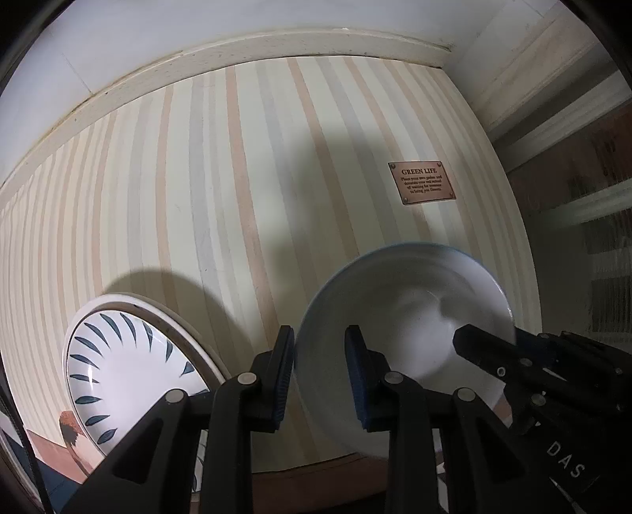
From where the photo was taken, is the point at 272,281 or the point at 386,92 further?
the point at 386,92

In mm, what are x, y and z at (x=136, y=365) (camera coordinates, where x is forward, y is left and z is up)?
(168, 171, -92)

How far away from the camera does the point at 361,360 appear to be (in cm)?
8.5

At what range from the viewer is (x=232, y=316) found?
7.95 inches

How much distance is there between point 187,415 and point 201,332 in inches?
6.03

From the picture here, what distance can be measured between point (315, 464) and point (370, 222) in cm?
25.8

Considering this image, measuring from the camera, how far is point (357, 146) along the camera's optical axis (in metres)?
0.233

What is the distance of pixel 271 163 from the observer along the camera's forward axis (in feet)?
0.723

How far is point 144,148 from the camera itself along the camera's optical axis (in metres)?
0.206

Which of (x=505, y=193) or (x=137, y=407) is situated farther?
(x=505, y=193)

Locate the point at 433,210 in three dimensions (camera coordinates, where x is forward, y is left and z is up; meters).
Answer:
(0.236, -0.124, 0.061)

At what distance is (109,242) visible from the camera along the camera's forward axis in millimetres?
192

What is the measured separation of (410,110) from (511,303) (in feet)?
0.930

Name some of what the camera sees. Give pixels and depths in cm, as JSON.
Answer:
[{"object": "bowl", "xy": [402, 316], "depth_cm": 14.2}]

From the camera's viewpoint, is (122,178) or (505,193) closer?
(122,178)

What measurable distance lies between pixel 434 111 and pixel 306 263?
0.900 feet

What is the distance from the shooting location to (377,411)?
65 mm

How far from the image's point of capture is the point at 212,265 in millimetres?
204
